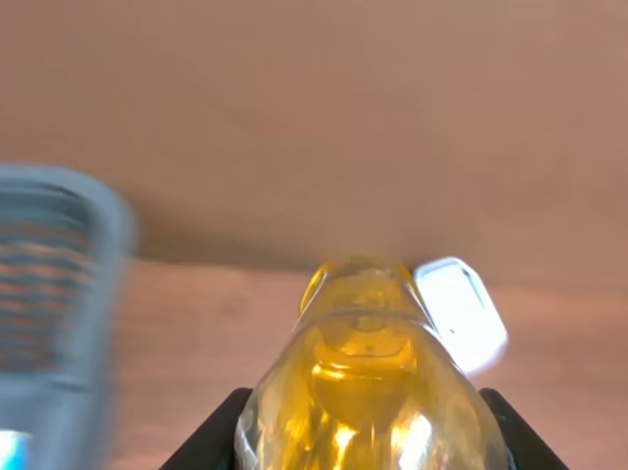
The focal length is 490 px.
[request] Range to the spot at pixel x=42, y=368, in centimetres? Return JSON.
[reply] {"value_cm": 50.6}
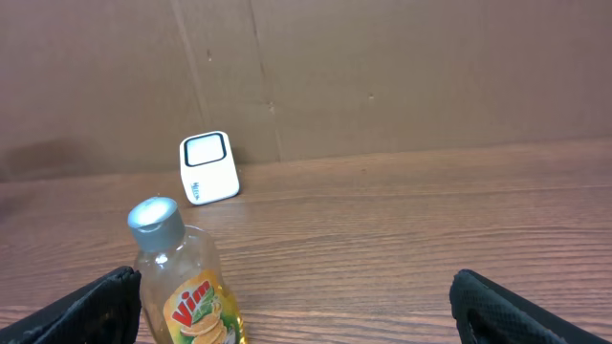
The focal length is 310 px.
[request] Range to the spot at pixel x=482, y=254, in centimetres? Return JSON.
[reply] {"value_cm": 33.7}
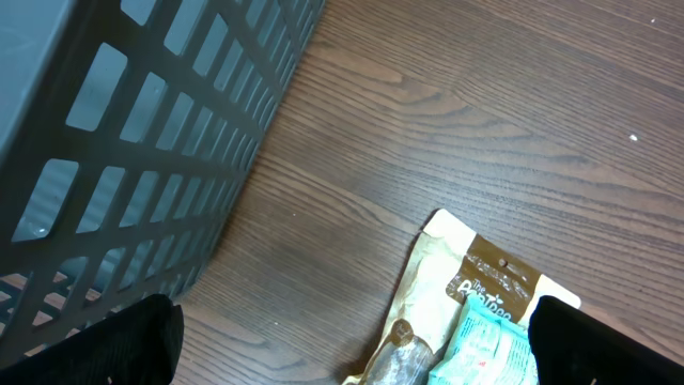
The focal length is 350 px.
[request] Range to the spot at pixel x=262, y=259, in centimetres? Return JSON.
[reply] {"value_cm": 33.5}
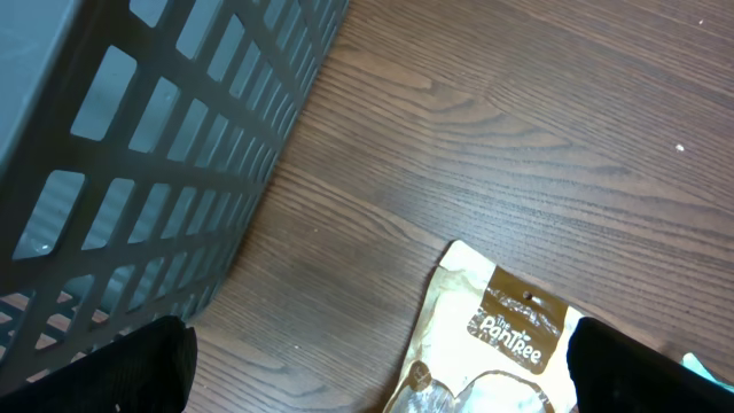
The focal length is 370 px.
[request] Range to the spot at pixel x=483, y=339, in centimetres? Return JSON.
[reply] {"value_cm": 30.2}
